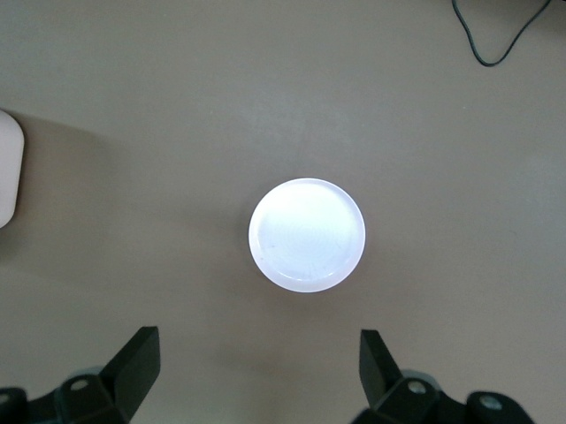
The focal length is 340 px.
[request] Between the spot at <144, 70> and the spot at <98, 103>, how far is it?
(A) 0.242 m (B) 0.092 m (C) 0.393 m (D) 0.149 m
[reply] (B)
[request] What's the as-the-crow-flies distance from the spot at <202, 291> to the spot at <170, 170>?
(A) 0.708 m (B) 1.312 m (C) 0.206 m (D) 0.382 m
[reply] (C)
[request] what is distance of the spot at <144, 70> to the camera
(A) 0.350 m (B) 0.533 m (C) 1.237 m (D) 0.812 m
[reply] (B)
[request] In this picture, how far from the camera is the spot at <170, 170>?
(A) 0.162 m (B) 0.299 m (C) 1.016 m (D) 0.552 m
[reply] (D)
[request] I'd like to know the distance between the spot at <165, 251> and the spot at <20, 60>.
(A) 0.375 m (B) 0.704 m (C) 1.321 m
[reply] (A)
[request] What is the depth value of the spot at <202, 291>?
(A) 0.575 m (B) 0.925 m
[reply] (A)
